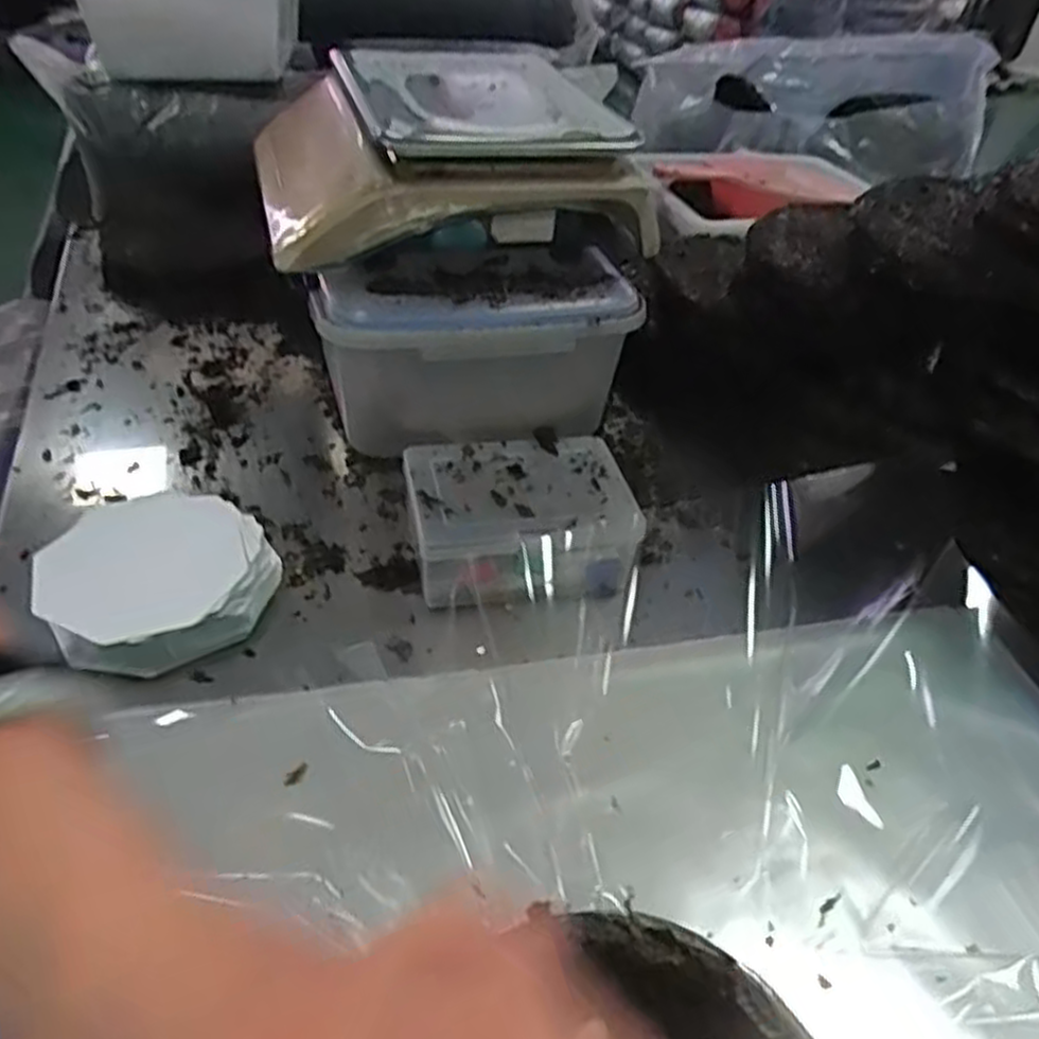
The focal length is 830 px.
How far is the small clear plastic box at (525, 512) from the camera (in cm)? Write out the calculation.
Edge pixels: (410, 521), (646, 523)
True size ≈ 19.6 cm
Apparent size = √((646 - 410)² + (523 - 521)²) = 236 px
Distance = focal length × true size / apparent size = 830 × 19.6 / 236 = 68.9 cm
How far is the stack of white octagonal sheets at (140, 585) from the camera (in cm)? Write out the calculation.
Edge pixels: (30, 582), (280, 582)
True size ≈ 18.8 cm
Apparent size = 280 - 30 = 250 px
Distance = focal length × true size / apparent size = 830 × 18.8 / 250 = 62.4 cm
